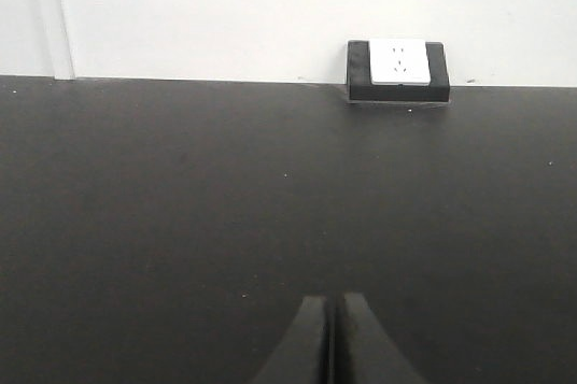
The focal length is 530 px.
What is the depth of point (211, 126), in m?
0.655
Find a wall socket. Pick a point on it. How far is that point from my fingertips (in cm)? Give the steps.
Where the fingertips would meet: at (333, 330), depth: about 12.0 cm
Wall socket: at (398, 59), depth: about 77.8 cm
Forward = object depth - fingertip depth = 77.8 - 12.0 = 65.8 cm
Right of the fingertips: about 9.7 cm
Down from the fingertips: about -23.5 cm
Total distance = sqrt(forward^2 + right^2 + down^2) = sqrt(65.8^2 + 9.7^2 + (-23.5)^2) = 70.5 cm
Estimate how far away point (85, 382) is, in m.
0.293
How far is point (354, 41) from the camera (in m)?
0.806
